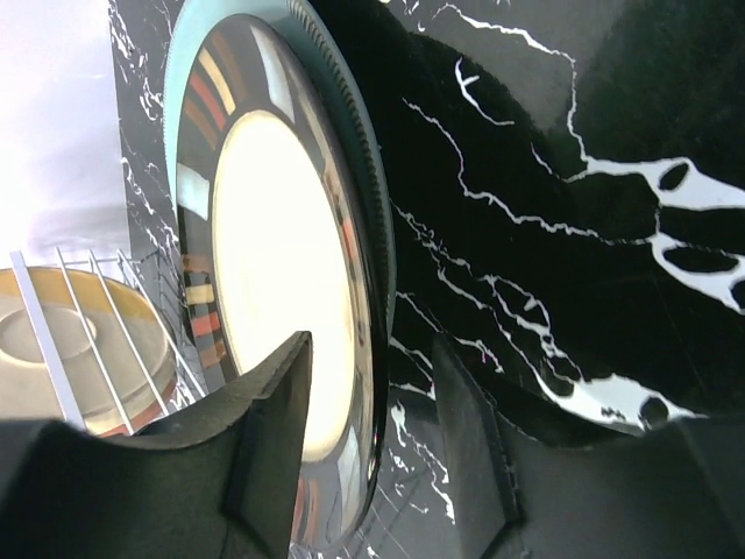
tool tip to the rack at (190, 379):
345 mm
